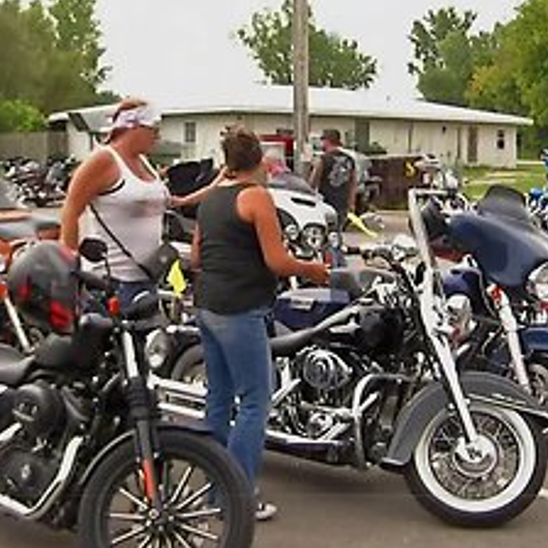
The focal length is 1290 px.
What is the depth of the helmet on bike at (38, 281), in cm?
513.3
